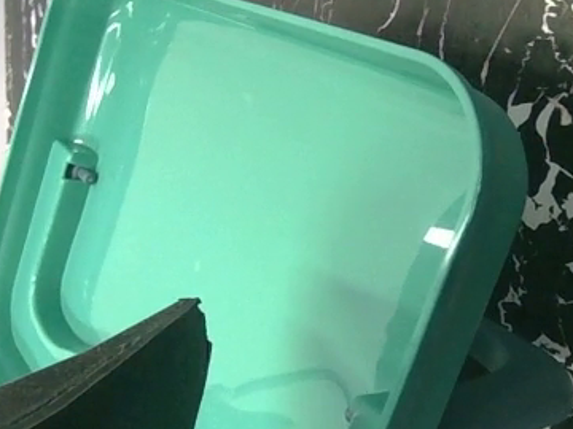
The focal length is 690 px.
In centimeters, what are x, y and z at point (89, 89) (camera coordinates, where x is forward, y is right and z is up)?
(28.6, -7.5, 4.9)

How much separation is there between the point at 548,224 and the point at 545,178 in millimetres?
14

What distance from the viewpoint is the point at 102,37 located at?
0.280 meters

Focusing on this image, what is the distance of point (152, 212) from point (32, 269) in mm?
64

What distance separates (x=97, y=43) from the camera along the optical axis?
281mm

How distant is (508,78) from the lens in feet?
0.687

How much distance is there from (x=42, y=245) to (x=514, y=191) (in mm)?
211

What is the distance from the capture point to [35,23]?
1.898ft

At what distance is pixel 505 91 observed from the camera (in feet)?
0.691

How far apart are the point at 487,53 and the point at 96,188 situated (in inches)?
6.27

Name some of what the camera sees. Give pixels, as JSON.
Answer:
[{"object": "lid", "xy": [258, 232]}]

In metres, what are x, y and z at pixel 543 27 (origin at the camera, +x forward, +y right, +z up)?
(0.197, 0.077, 0.056)

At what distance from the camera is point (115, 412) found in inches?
4.15

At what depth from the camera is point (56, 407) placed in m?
0.092

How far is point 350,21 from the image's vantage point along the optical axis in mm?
270
